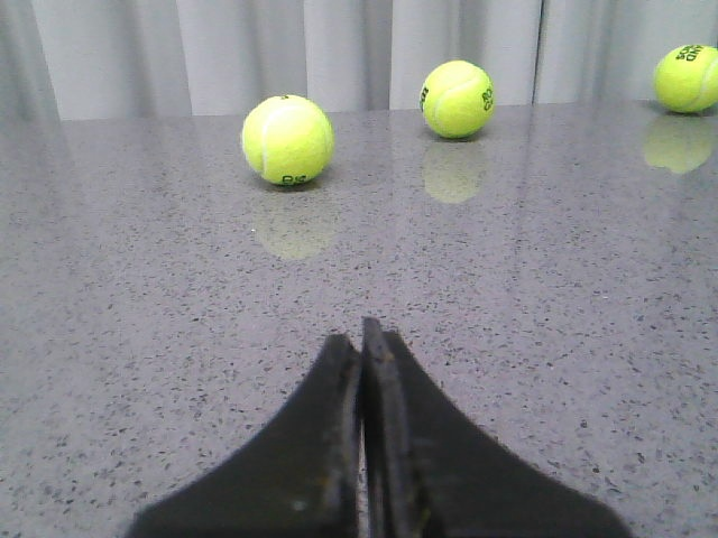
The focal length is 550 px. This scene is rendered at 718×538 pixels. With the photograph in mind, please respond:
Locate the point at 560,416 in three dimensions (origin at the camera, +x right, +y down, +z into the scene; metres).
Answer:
(0.072, 0.062, 0.199)

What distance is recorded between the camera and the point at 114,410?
213 millimetres

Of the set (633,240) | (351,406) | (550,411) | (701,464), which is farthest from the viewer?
(633,240)

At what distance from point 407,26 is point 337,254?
1.232ft

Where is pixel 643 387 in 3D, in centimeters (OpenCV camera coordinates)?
(10.8, 5.4, 21.1)

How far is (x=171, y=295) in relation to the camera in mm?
288

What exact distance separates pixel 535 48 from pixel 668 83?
0.463ft

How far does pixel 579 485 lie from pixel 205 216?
0.947 feet

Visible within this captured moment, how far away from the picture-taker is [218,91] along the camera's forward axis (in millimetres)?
637

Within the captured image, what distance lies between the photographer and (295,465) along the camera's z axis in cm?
6.9

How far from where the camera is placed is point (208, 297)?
0.285 metres

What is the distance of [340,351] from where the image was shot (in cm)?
11.0

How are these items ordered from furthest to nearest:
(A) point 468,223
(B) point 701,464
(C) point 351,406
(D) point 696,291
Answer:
(A) point 468,223
(D) point 696,291
(B) point 701,464
(C) point 351,406

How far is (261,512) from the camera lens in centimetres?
5.7

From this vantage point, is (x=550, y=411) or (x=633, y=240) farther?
(x=633, y=240)

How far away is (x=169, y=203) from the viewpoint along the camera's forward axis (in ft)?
1.334

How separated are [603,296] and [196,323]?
0.196m

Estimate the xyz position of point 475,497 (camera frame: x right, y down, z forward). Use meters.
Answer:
(0.013, 0.028, 0.062)

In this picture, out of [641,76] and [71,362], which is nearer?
[71,362]

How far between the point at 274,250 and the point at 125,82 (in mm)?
426

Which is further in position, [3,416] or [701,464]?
[3,416]

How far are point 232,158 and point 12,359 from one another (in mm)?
288

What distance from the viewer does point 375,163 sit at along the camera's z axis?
46.8 cm
